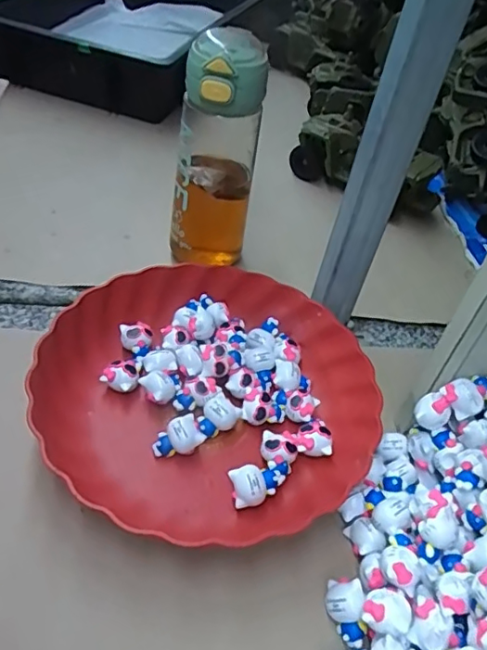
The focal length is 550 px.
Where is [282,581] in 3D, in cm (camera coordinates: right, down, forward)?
(2.4, 16.1, 35.1)

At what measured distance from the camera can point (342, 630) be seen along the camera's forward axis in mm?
329

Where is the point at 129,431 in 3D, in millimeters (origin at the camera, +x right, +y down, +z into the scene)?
(-86, 80, 415)

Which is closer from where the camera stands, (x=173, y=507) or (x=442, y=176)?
(x=173, y=507)

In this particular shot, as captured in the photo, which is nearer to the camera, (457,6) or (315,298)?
(457,6)

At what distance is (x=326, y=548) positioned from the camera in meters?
0.369

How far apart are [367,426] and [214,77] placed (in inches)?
11.24

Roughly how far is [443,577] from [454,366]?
0.134 m

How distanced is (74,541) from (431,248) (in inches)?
21.66

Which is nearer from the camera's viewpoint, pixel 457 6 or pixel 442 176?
pixel 457 6

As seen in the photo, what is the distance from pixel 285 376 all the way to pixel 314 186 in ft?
1.233

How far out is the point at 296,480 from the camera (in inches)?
15.78

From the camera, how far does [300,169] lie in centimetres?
73.6

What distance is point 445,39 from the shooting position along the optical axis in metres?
0.329

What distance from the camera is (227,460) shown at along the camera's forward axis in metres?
0.403

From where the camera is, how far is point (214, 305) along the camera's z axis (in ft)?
1.587

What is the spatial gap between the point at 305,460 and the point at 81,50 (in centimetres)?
66.4

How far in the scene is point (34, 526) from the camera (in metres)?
0.349

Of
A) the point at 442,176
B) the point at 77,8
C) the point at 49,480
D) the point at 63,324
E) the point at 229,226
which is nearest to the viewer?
the point at 49,480

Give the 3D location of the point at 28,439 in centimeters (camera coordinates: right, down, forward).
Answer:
(-15.0, 8.0, 38.5)

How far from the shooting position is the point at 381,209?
16.33 inches

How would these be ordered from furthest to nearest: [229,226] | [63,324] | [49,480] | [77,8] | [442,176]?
[77,8] > [442,176] > [229,226] > [63,324] > [49,480]

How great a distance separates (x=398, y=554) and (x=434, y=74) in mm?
295
